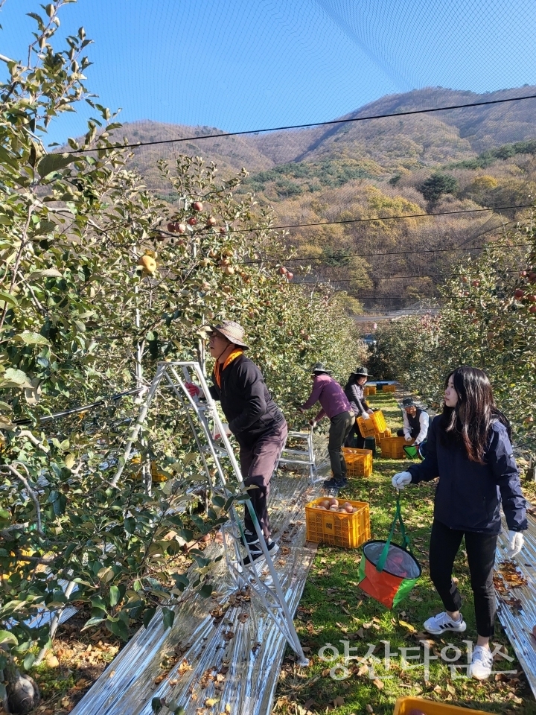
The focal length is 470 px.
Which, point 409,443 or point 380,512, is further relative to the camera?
point 409,443

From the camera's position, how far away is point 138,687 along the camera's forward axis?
2324 millimetres

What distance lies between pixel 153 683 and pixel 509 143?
57234 mm

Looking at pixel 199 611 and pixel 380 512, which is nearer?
pixel 199 611

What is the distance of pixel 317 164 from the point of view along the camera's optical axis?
5716cm

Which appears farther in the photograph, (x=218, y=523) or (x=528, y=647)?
(x=528, y=647)

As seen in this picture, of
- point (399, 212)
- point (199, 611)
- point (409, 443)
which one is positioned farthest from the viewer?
point (399, 212)

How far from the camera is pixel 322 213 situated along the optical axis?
4219cm

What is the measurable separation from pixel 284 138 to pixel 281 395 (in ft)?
139

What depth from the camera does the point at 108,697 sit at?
89.1 inches

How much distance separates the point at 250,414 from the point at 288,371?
340 cm

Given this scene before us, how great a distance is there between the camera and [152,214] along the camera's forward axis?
3166 mm

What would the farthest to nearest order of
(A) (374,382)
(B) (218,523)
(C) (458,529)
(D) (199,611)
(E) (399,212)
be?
(E) (399,212) > (A) (374,382) > (D) (199,611) > (C) (458,529) > (B) (218,523)

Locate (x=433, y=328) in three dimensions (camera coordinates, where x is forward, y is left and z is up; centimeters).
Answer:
(1492, -529, 94)

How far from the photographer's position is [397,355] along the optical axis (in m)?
20.0

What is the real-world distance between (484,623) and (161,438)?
2.32 metres

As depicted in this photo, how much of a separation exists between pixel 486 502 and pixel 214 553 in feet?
7.38

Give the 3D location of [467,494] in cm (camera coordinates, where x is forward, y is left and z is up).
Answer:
(232, -99, -68)

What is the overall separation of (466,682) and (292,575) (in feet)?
4.48

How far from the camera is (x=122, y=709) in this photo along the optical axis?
2188 mm

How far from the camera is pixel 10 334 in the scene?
1.57 metres

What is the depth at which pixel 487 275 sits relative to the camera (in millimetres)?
8180

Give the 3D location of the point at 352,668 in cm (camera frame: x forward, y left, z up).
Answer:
(250, -45, -166)
